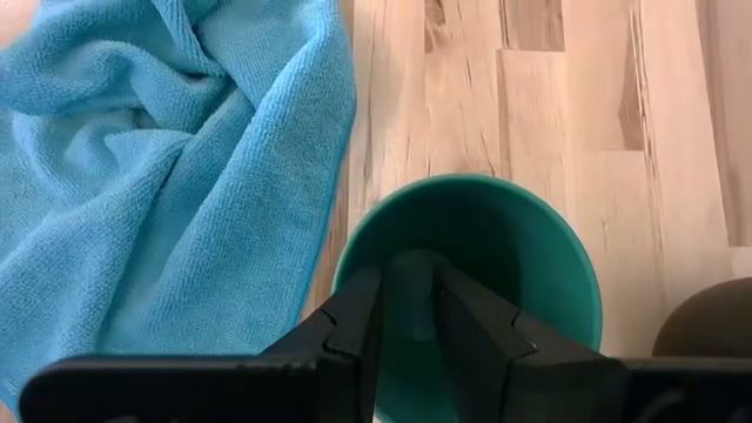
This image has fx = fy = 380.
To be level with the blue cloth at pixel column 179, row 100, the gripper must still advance 109 millimeters.
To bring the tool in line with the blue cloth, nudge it left.
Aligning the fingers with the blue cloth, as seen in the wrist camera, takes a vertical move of 44 millimeters up.
